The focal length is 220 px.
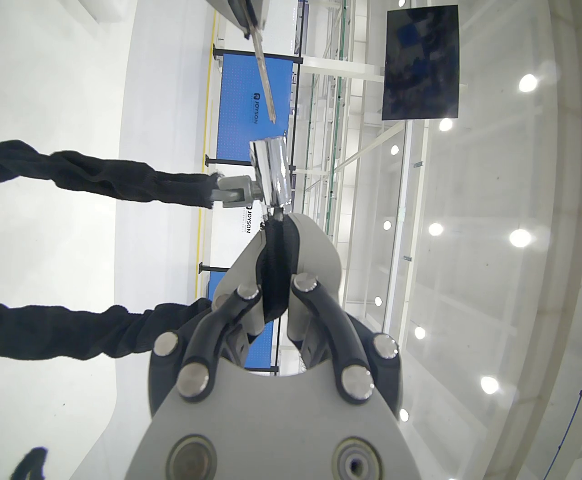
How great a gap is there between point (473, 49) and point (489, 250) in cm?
315.8

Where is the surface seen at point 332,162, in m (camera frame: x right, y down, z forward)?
(0.931, -1.570, 4.906)

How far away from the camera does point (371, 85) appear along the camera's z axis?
413.7 centimetres

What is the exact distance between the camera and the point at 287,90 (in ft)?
8.48

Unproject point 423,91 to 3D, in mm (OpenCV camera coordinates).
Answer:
(1559, -1667, 2500)

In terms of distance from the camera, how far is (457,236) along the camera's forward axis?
3579 mm

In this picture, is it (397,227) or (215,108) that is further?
(397,227)

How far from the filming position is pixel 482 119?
3238 mm

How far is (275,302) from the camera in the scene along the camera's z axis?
0.10 meters

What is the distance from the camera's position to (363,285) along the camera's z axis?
4839mm

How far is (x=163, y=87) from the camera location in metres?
1.57

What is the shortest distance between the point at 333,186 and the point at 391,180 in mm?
1337

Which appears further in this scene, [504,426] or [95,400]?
[504,426]

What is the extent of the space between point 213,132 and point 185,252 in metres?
1.50

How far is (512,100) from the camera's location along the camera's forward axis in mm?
2934

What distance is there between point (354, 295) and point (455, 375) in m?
2.20
